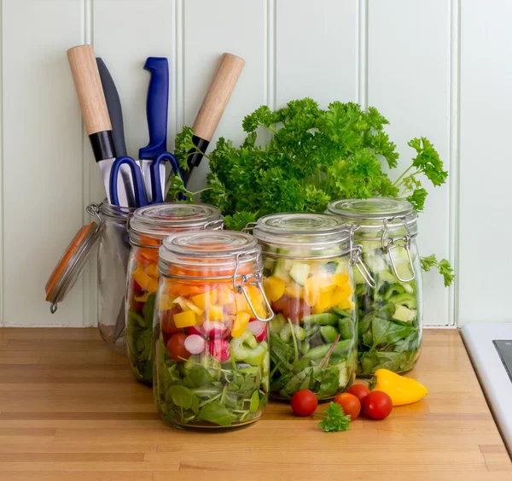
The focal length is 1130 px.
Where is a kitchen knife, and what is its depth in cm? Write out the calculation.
Position in the image: (95, 112)
Endpoints: (79, 45), (120, 204)
Size in the image = √((120 - 79)² + (204 - 45)²) = 164 px
True size ≈ 17.3 cm
Distance from the camera = focal length · true size / size in the image = 1130 · 17.3 / 164 = 119.2 cm
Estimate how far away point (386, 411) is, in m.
1.028
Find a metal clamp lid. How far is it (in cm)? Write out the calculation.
Position in the image: (73, 260)
Endpoints: (49, 310), (99, 206)
Size in the image = √((99 - 49)² + (310 - 206)²) = 115 px
True size ≈ 12.0 cm
Distance from the camera = focal length · true size / size in the image = 1130 · 12.0 / 115 = 117.9 cm
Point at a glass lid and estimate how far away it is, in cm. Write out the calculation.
Position in the image: (209, 249)
Endpoints: (160, 249), (259, 248)
Size in the image = √((259 - 160)² + (249 - 248)²) = 99 px
True size ≈ 8.8 cm
Distance from the camera = focal length · true size / size in the image = 1130 · 8.8 / 99 = 100.4 cm
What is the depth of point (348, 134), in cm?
113.1
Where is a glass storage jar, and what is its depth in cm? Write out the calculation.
Position in the image: (211, 331)
Endpoints: (211, 232), (211, 427)
Size in the image = 427 - 232 = 195 px
True size ≈ 17.1 cm
Distance from the camera = focal length · true size / size in the image = 1130 · 17.1 / 195 = 99.1 cm
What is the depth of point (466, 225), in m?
1.237
